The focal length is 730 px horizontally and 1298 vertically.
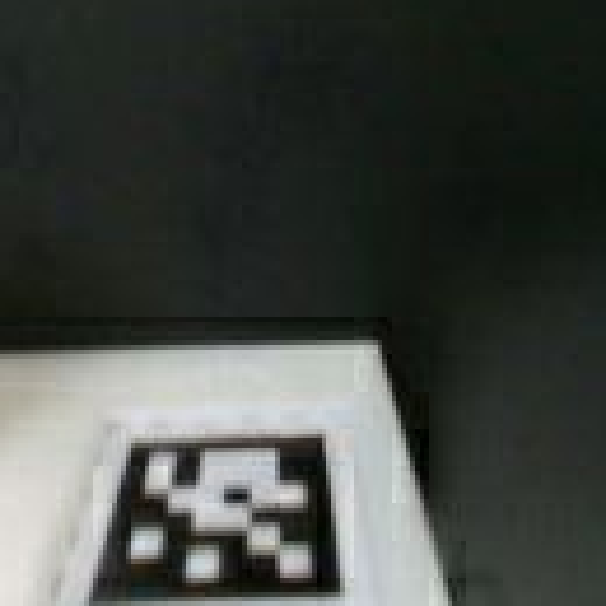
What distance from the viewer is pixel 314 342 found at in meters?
0.094

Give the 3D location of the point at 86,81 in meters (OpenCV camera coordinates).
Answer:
(-0.026, -0.015, 0.088)

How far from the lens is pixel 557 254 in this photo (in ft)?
0.308

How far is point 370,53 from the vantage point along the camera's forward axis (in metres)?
0.088

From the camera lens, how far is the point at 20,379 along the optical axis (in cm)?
8.1

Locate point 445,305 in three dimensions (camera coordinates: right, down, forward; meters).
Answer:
(0.018, 0.000, 0.095)

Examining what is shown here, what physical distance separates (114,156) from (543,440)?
0.059 m

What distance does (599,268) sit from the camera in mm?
95

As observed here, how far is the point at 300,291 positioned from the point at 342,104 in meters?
0.014

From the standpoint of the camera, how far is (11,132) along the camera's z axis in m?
0.088

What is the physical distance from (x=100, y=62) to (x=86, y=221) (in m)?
0.011

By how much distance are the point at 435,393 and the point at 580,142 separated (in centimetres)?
2.5

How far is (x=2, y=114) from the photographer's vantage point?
3.46 inches

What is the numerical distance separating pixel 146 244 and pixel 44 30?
0.062 ft

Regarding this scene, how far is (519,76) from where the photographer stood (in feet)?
0.295

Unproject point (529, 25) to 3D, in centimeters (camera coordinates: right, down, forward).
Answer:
(2.7, -1.9, 8.9)

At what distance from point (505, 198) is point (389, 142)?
15 mm

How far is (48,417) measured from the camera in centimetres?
7.5
